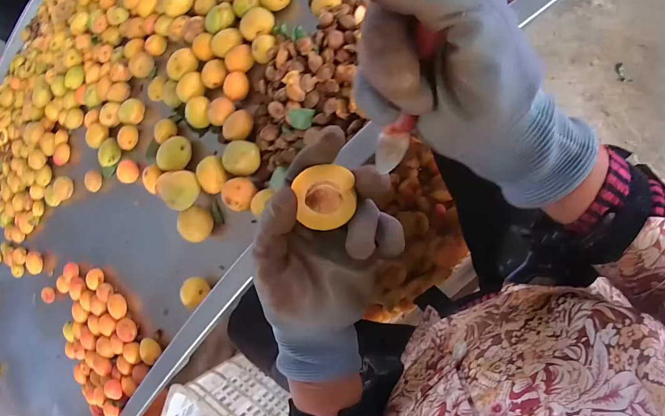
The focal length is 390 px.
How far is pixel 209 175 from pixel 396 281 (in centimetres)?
31.0

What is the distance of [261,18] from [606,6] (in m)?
0.765

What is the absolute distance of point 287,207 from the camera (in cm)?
23.9

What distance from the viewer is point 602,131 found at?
65.8cm

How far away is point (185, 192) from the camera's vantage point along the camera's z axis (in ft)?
1.427

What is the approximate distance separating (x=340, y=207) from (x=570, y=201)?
0.137 metres

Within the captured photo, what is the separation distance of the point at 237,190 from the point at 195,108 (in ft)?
0.437

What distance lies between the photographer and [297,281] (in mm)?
248

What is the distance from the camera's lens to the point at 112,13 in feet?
1.650

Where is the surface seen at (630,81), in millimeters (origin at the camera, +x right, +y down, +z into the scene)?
(623, -309, 620)

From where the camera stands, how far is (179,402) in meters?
0.711

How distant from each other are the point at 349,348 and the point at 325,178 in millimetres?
121

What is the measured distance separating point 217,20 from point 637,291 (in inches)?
20.52

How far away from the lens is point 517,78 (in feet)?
0.429

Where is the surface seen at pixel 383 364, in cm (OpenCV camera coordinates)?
(4.1, 13.3, 30.9)

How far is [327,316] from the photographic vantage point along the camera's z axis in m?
0.249

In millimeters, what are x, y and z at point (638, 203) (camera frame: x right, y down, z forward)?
(154, -8, 151)

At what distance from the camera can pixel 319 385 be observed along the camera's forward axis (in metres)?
0.255
